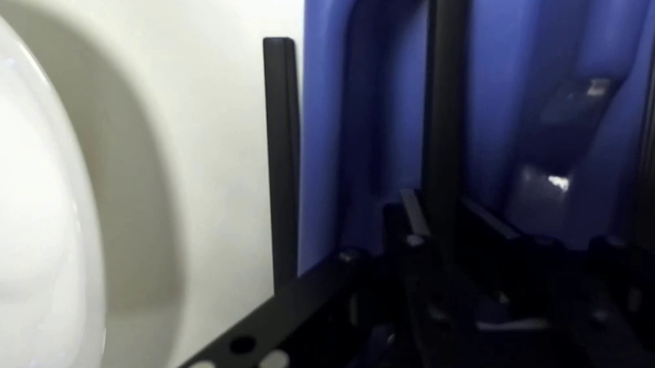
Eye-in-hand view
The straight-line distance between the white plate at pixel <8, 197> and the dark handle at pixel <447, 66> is 205 millimeters.
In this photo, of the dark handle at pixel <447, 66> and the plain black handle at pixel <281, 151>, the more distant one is the plain black handle.
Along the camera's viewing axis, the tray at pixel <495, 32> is 140 millimeters out.
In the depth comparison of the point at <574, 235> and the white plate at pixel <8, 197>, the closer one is the point at <574, 235>.
